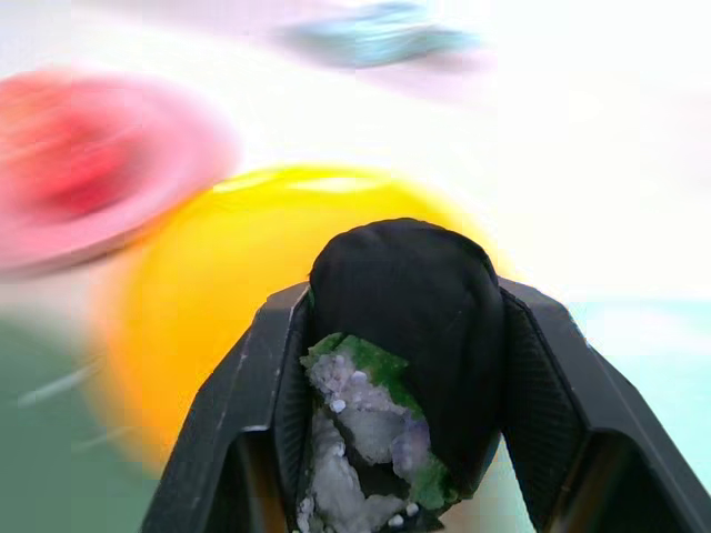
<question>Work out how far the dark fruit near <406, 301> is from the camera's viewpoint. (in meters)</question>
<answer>0.076 m</answer>
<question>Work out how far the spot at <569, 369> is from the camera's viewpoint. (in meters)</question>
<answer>0.062 m</answer>
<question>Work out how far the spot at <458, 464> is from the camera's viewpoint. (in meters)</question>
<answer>0.071 m</answer>
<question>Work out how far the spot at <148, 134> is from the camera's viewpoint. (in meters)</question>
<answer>0.311 m</answer>
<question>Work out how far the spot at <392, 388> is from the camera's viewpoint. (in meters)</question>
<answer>0.072 m</answer>
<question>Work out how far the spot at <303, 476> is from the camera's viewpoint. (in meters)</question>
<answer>0.070 m</answer>
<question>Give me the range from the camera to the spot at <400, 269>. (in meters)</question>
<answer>0.080 m</answer>
